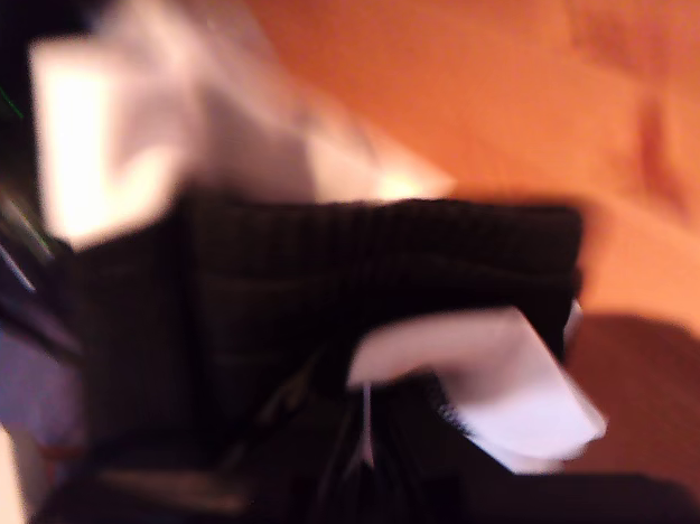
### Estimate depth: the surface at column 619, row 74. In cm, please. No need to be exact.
22 centimeters

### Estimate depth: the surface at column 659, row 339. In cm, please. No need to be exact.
18 centimeters

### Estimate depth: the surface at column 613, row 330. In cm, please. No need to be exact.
19 centimeters

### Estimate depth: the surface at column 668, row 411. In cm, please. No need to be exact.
17 centimeters

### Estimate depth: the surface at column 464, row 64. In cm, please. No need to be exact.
27 centimeters

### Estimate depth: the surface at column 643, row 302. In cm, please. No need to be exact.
18 centimeters

